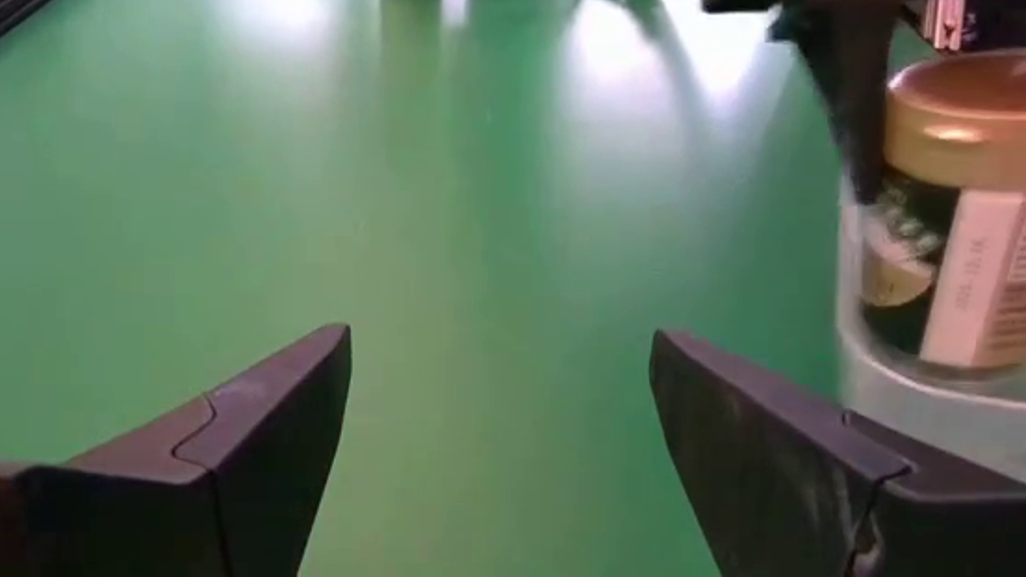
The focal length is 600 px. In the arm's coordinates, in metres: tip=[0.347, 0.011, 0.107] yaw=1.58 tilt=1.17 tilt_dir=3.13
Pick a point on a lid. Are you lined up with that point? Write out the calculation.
Lid: pixel (958, 141)
Going straight down, the gripper lands: below the image
Error right in the image ≈ 0.145 m
Error up in the image ≈ 0.087 m
Image right, in the arm's axes = (cos(yaw), sin(yaw)) = (cos(1.58), sin(1.58)) = (-0.009, 1.000)
Image up, in the arm's axes = (-sin(yaw), cos(yaw)) = (-1.000, -0.009)
Move = error right × image right + error up × image up = 0.145 × (-0.009, 1.000) + 0.087 × (-1.000, -0.009) = (-0.088, 0.144) m
Goal = tip + move = (0.347, 0.011) + (-0.088, 0.144) = (0.259, 0.155) m
Length of the move = √((-0.088)² + 0.144²) = 0.169 m
Lined up (within 0.02 m)? 0.169 ≥ 0.02, so no
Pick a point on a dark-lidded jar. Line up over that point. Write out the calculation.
Dark-lidded jar: pixel (947, 292)
Going straight down, the gripper lands: below the image
Error right in the image ≈ 0.153 m
Error up in the image ≈ 0.064 m
Image right, in the arm's axes = (cos(yaw), sin(yaw)) = (cos(1.58), sin(1.58)) = (-0.009, 1.000)
Image up, in the arm's axes = (-sin(yaw), cos(yaw)) = (-1.000, -0.009)
Move = error right × image right + error up × image up = 0.153 × (-0.009, 1.000) + 0.064 × (-1.000, -0.009) = (-0.065, 0.152) m
Goal = tip + move = (0.347, 0.011) + (-0.065, 0.152) = (0.282, 0.163) m
Length of the move = √((-0.065)² + 0.152²) = 0.165 m
Lined up before moving (within 0.02 m)? 0.165 ≥ 0.02, so no
